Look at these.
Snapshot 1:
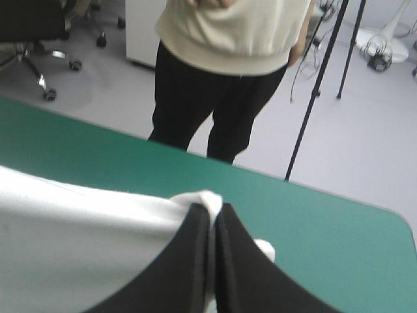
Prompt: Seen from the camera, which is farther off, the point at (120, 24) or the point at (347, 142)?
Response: The point at (120, 24).

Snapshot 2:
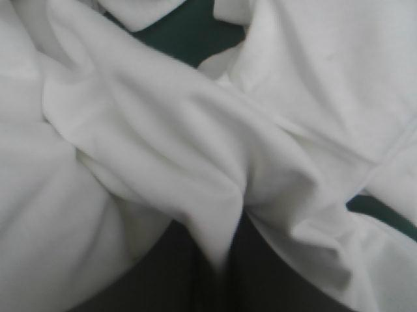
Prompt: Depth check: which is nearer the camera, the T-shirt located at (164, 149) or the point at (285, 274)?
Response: The point at (285, 274).

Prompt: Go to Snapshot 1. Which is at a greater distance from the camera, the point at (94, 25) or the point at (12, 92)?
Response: The point at (94, 25).

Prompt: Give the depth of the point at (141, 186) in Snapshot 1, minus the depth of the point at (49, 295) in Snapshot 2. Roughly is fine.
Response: 0.4 meters.

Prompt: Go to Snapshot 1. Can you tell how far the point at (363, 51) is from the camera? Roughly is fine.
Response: 2.6 meters.

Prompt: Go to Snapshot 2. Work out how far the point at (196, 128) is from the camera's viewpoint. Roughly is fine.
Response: 0.1 meters.

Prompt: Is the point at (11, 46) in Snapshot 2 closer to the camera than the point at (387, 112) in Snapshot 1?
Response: Yep.

